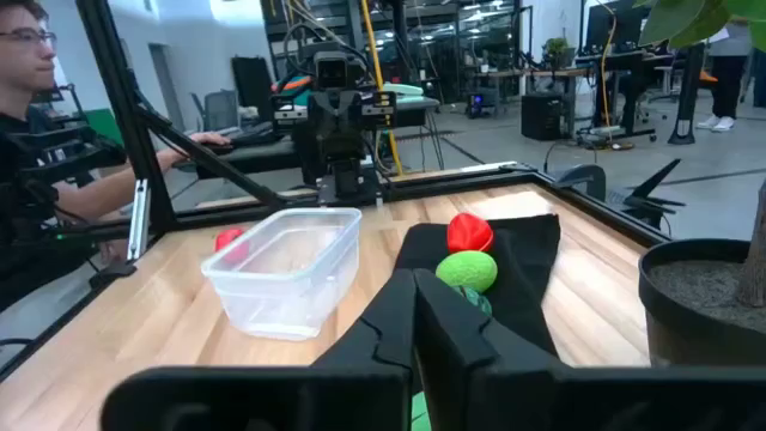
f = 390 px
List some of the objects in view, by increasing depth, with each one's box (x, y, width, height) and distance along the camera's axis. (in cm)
black plant pot: [639, 239, 127, 126]; 23.4 cm
green potted plant: [637, 0, 129, 365]; 24.5 cm
clear plastic container: [201, 208, 160, 132]; 32.9 cm
green textured ball: [436, 250, 62, 43]; 40.6 cm
red ball: [448, 213, 46, 41]; 48.2 cm
black cloth: [395, 216, 165, 141]; 49.2 cm
gray office chair: [205, 90, 34, 40]; 368.2 cm
green potted plant: [542, 37, 28, 32]; 435.4 cm
black computer tower: [522, 93, 42, 48]; 447.9 cm

